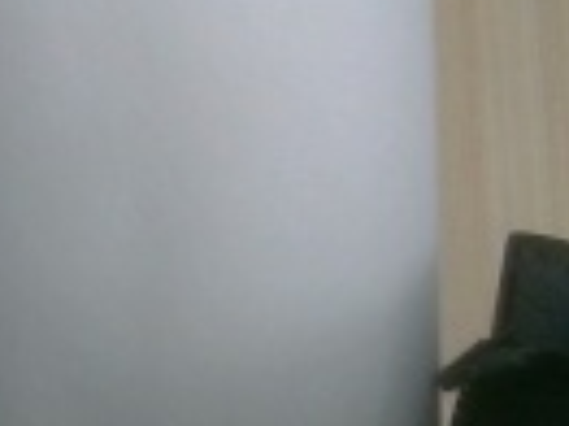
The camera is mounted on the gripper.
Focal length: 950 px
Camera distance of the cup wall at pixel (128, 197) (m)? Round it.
0.07
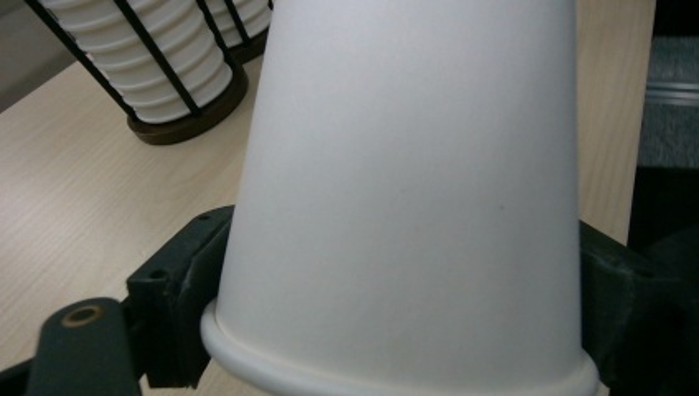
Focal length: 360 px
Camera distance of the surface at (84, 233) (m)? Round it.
0.23
